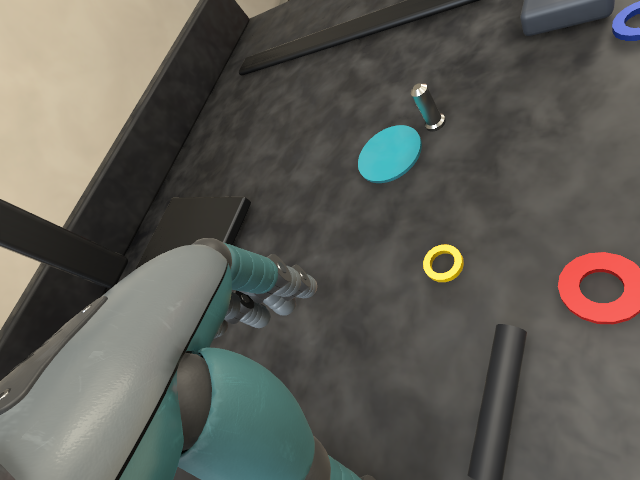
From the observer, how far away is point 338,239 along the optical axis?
504mm

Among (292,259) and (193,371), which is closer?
(193,371)

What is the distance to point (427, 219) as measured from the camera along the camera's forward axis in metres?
0.443

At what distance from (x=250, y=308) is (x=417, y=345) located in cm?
22.6

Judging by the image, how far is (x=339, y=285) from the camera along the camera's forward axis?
1.540ft

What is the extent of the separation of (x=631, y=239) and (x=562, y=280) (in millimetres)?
63

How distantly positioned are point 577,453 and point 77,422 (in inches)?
13.23

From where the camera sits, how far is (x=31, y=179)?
171.6cm

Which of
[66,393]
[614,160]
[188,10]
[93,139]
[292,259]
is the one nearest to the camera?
[66,393]

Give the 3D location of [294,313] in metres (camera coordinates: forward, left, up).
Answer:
(0.488, 0.032, -0.092)

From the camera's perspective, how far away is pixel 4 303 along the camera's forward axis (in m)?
1.669

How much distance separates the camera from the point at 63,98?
179.1cm

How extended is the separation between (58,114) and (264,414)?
214.6 cm

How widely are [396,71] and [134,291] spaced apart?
1.920 ft

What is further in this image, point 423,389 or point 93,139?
point 93,139

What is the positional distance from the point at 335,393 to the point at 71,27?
7.023ft

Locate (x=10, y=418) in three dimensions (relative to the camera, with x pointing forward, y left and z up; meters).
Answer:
(0.069, 0.054, -0.031)

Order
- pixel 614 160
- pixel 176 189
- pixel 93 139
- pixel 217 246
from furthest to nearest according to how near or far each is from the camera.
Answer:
pixel 93 139 > pixel 176 189 > pixel 614 160 > pixel 217 246

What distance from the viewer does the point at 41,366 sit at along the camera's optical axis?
0.079 meters

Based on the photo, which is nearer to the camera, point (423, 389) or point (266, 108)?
point (423, 389)

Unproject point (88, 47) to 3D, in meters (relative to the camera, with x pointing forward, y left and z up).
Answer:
(1.857, 1.102, 0.917)

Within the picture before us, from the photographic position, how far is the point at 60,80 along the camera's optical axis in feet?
5.832

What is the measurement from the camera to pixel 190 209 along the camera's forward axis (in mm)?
699
